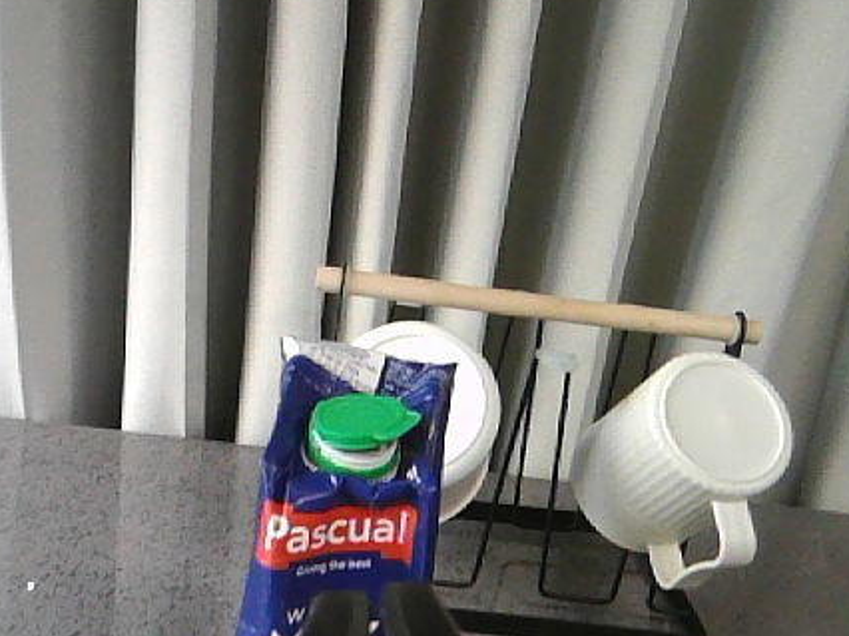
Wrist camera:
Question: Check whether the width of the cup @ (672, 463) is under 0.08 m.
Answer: No

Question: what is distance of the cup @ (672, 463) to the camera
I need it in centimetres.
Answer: 46.1 cm

